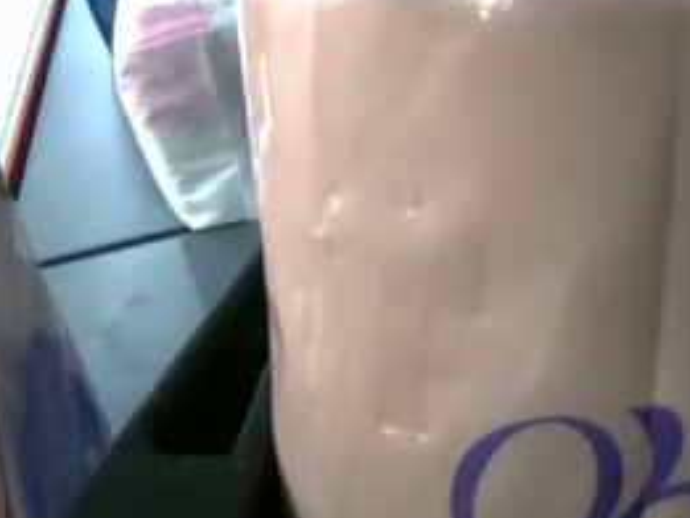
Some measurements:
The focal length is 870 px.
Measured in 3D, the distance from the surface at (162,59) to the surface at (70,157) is 18 cm.
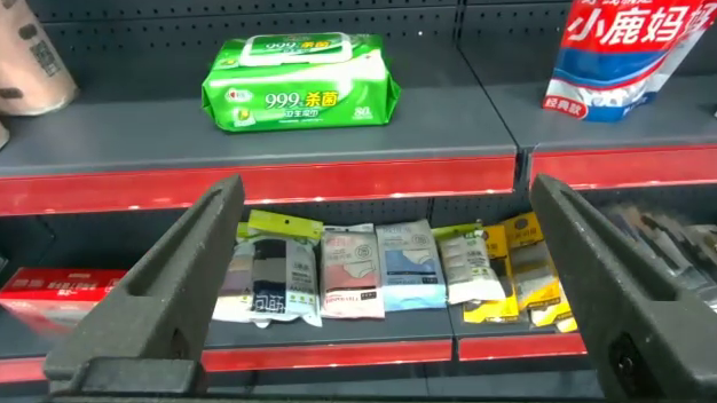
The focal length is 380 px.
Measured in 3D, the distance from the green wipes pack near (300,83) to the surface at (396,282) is 46 cm.
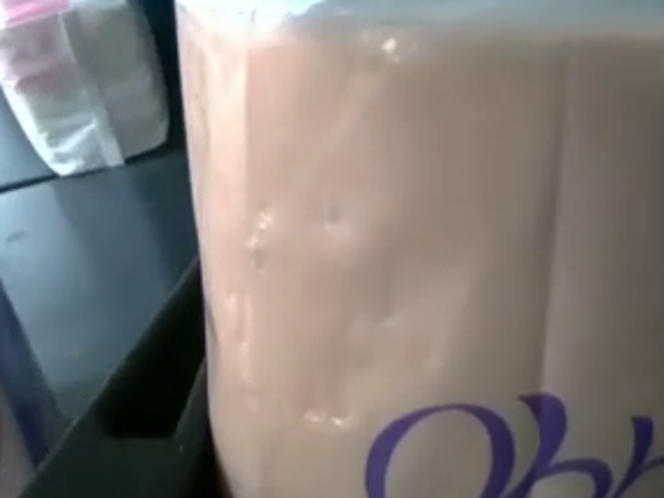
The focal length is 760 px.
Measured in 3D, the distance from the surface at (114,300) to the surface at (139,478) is 34 cm.
